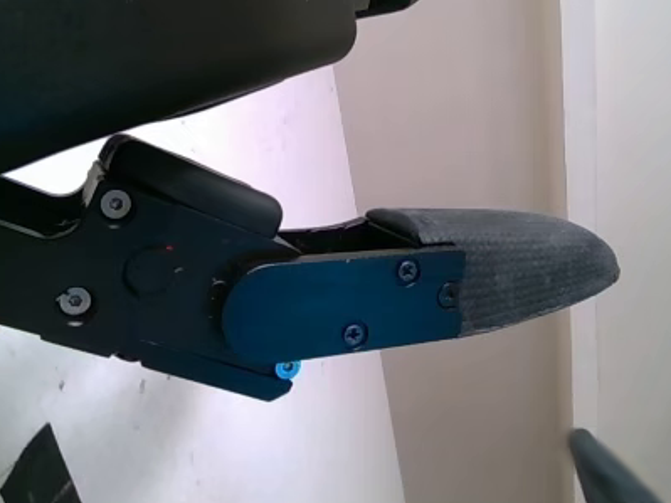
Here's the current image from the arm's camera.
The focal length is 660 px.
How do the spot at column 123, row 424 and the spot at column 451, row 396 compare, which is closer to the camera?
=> spot at column 123, row 424
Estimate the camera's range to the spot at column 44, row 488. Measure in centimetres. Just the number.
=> 20.9
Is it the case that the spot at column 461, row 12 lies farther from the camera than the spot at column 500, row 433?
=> No.
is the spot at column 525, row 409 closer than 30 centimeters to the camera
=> No.
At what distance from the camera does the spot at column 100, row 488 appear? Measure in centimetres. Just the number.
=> 23.8
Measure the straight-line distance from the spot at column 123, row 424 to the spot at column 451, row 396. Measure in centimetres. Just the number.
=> 51.7
